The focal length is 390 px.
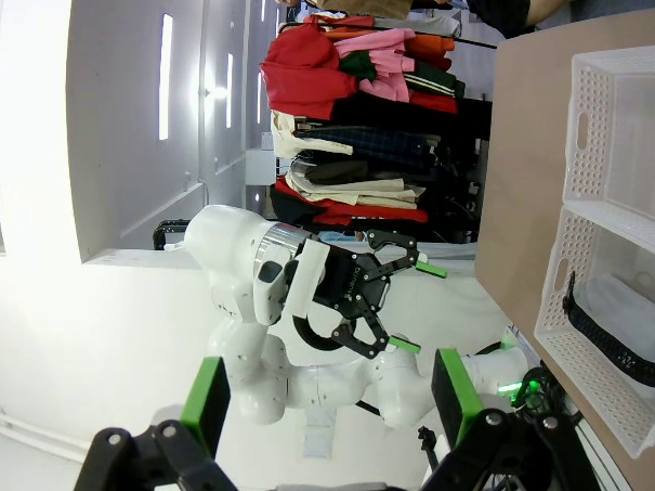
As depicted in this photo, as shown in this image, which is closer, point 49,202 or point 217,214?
point 217,214

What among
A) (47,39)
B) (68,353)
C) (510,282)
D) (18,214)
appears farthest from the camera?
(68,353)

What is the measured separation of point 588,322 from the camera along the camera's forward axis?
39.3 cm

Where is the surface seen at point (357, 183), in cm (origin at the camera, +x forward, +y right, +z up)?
(191.3, 14.9, 30.3)

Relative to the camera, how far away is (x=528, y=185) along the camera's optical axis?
0.703 m

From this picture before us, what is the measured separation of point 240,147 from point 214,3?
2.186 meters

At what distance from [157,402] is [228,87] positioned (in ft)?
12.495

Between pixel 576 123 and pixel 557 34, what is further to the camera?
pixel 557 34

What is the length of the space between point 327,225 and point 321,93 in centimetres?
75.5

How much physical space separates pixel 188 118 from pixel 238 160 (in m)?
1.911

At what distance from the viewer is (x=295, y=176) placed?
199.0cm

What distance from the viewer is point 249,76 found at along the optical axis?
17.289ft

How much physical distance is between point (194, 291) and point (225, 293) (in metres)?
1.535

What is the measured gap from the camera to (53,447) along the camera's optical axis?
2.513 m

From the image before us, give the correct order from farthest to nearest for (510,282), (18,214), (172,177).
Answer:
(172,177) → (18,214) → (510,282)

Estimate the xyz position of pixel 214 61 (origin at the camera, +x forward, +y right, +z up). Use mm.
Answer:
(4010, -1275, 2093)

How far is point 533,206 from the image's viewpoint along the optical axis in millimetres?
688

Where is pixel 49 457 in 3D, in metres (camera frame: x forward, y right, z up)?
(2.541, -2.530, -1.924)

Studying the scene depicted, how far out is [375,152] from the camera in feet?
5.989

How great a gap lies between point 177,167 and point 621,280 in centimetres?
343.1

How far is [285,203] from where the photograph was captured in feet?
7.050

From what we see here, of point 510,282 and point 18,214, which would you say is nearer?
point 510,282

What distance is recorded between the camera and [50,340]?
6.840 feet
